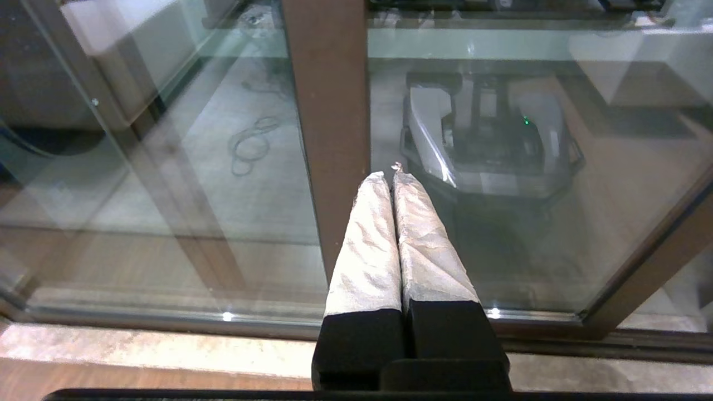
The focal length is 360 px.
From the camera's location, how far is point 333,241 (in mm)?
523

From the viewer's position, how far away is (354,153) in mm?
403

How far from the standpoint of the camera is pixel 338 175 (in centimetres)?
42.5

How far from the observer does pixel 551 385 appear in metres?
0.88

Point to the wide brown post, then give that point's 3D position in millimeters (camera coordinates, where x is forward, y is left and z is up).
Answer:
(328, 111), at (360, 29, 93)

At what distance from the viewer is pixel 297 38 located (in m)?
0.31

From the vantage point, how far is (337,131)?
37.9 cm

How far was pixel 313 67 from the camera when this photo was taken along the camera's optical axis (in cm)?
32.6

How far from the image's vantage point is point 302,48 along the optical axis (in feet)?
1.02
